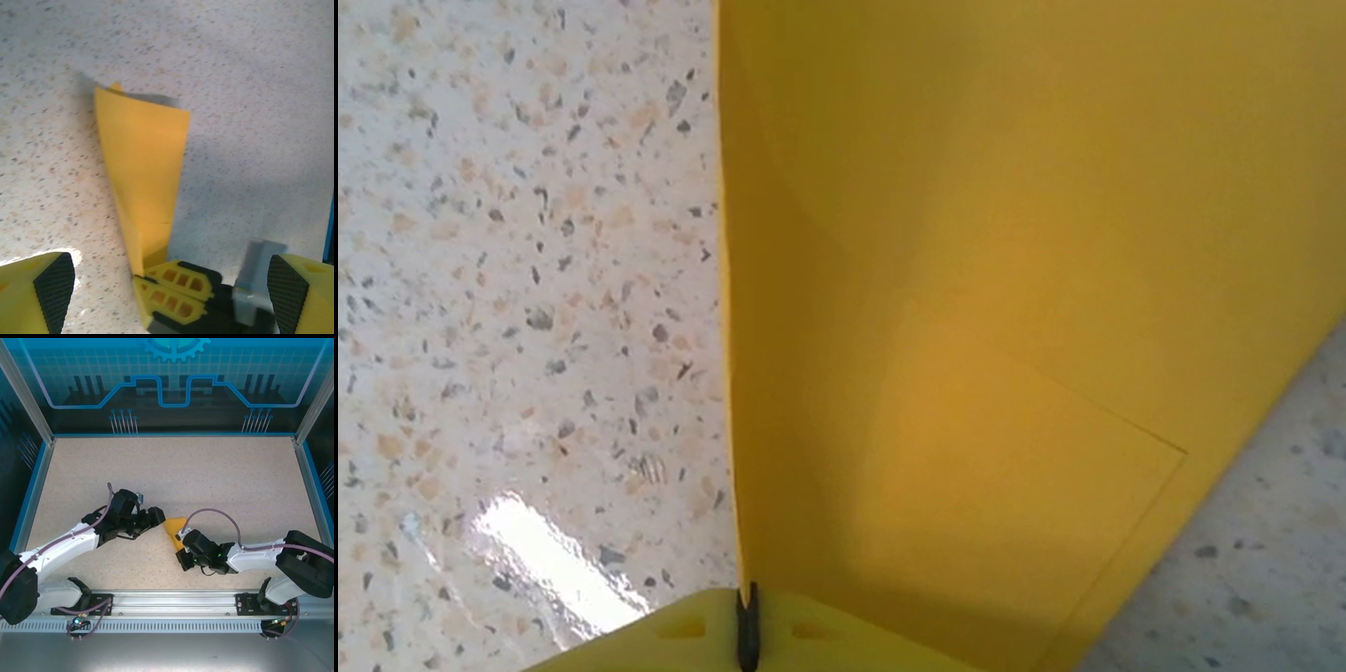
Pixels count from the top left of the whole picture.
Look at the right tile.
The axial distance from the jaws to the paper plane at (984, 252) is one inch.
Relative to the jaws, the side-to-side position of the paper plane at (984, 252) is one inch right.
